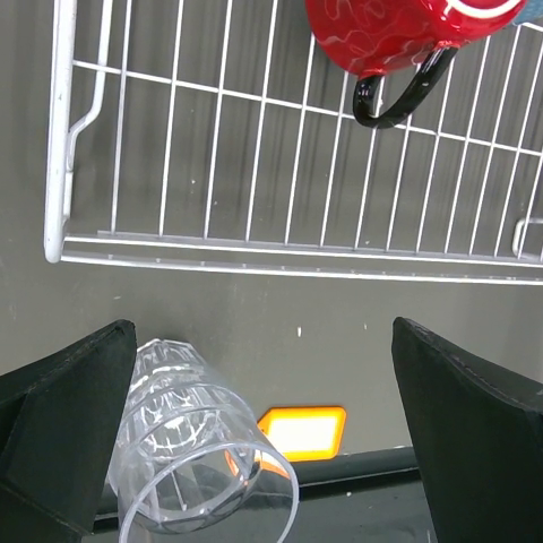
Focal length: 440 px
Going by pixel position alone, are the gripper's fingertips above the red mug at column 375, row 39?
no
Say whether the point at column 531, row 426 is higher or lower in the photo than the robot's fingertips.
lower
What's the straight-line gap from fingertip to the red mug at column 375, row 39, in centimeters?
17.2
